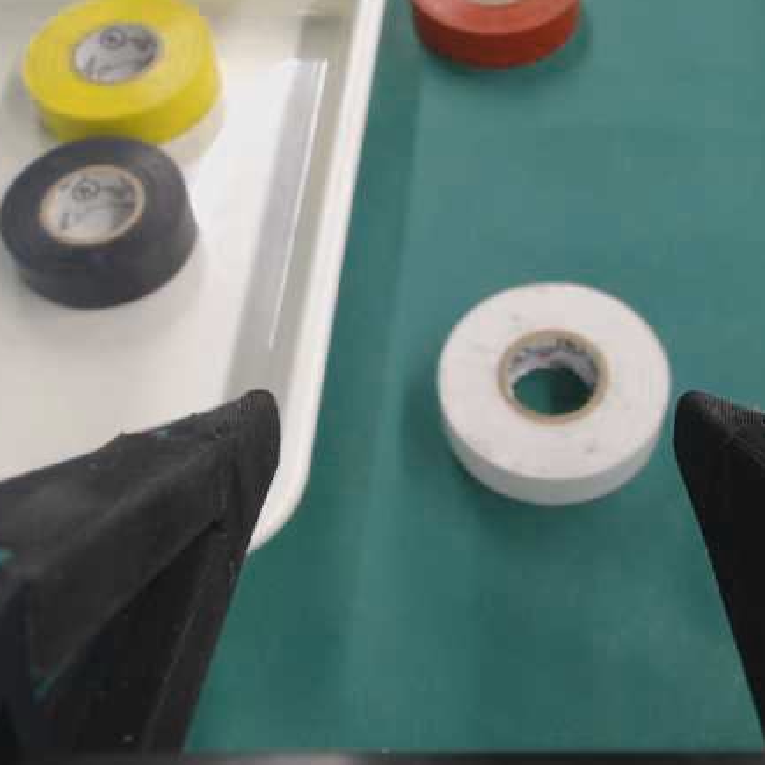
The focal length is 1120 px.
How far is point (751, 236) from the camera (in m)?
0.423
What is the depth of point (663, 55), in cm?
47.6
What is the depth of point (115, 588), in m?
0.107
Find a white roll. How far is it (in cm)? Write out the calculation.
Position in the image: (540, 459)
Edges: (438, 393), (669, 393)
Span in the image = 669 − 438 = 231 px
Actual span ≈ 7.5 cm
Depth = focal length × actual span ÷ span in the image = 1120 × 7.5 ÷ 231 = 36.4 cm
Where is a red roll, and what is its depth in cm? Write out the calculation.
Position in the image: (489, 13)
Edges: (414, 14), (577, 14)
Span in the image = 577 − 414 = 163 px
Actual span ≈ 6.9 cm
Depth = focal length × actual span ÷ span in the image = 1120 × 6.9 ÷ 163 = 47.4 cm
